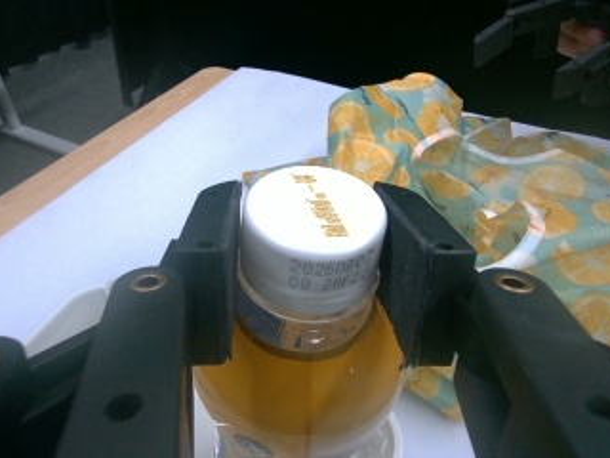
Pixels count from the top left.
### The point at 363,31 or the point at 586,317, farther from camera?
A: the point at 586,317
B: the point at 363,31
B

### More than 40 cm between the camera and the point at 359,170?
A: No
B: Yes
A

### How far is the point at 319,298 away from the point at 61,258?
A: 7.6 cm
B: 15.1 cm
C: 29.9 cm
C

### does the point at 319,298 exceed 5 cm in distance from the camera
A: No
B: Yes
B

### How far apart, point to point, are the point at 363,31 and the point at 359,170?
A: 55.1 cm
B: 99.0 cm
B

